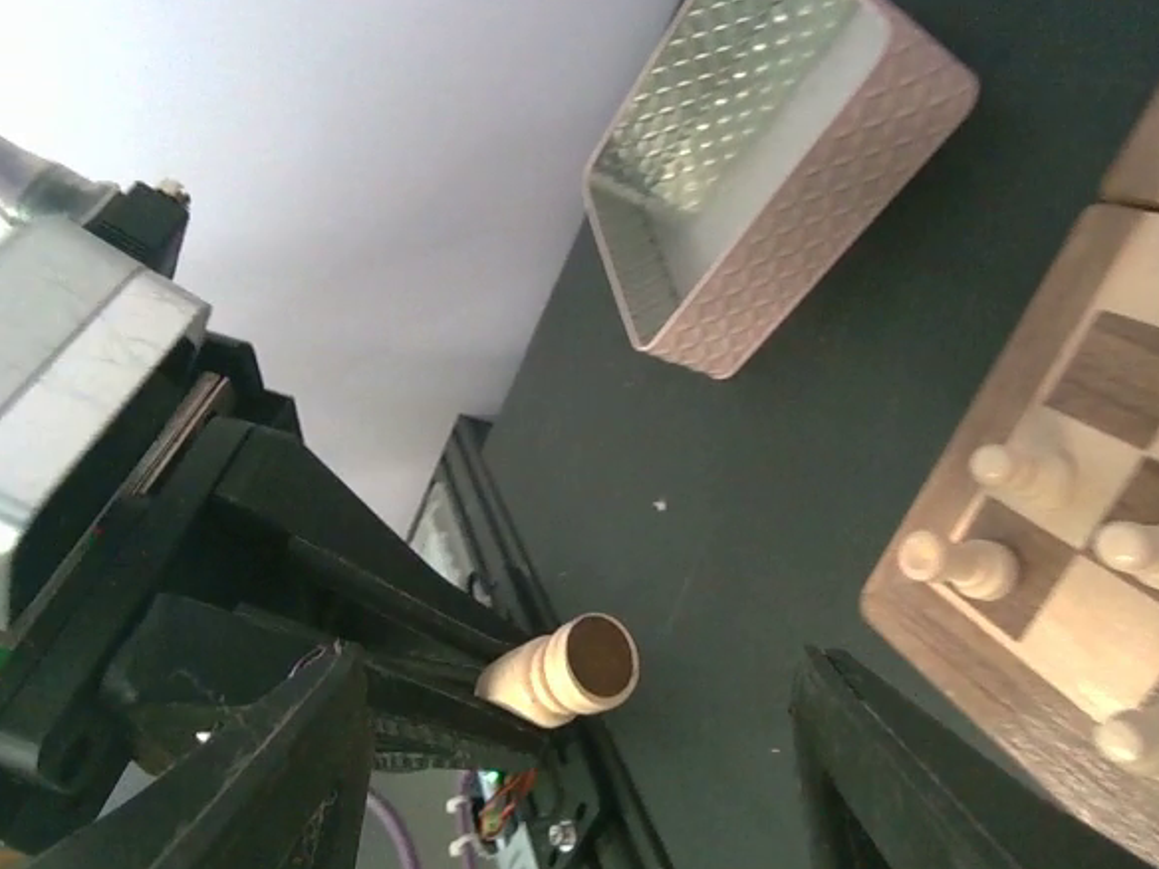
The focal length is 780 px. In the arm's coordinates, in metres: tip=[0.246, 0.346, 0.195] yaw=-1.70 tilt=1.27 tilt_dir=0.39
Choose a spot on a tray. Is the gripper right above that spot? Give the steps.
Tray: pixel (844, 221)
Spot straight below the gripper: (1113, 754)
Error right in the image ≈ -0.061 m
Error up in the image ≈ 0.217 m
Image right, in the arm's axes = (cos(yaw), sin(yaw)) = (cos(-1.70), sin(-1.70)) = (-0.129, -0.992)
Image up, in the arm's axes = (-sin(yaw), cos(yaw)) = (0.992, -0.129)
Move = error right × image right + error up × image up = -0.061 × (-0.129, -0.992) + 0.217 × (0.992, -0.129) = (0.223, 0.033) m
Target = tip + move = (0.246, 0.346) + (0.223, 0.033) = (0.469, 0.379) m
Distance to move = √(0.223² + 0.033²) = 0.225 m
Lined up (within 0.02 m)? 0.225 ≥ 0.02, so no
